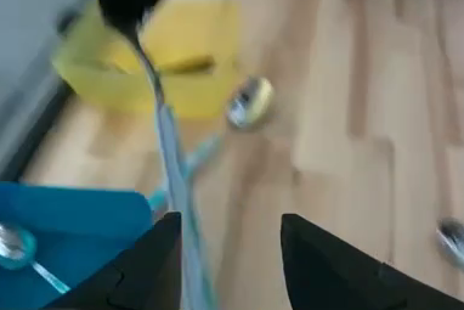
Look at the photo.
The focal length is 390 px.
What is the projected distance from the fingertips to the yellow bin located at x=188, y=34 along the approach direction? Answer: 40.5 cm
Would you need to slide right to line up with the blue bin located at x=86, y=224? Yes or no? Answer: No
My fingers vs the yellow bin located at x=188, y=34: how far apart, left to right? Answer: Left by 2.1 cm
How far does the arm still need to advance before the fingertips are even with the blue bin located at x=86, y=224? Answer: 21.2 cm
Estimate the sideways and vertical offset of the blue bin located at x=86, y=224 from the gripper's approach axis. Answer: Left by 10.9 cm, down by 11.7 cm
